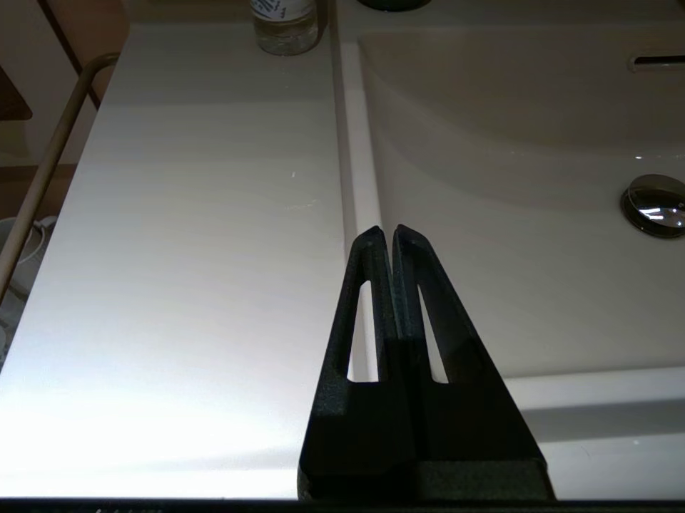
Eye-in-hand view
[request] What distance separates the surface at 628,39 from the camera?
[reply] 43 cm
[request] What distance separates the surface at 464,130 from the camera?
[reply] 47 cm
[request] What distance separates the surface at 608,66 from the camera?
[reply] 44 cm
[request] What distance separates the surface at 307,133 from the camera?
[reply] 41 cm
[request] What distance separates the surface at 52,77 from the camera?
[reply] 56 cm
